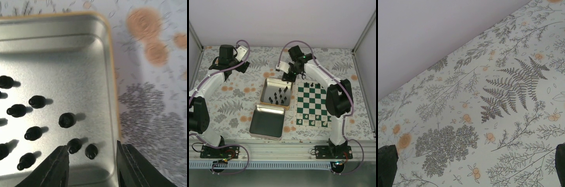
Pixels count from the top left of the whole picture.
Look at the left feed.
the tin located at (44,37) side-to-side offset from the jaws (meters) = 0.066 to the left
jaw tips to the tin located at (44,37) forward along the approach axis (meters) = 0.142
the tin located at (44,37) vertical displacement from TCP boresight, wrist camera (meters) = 0.047 up
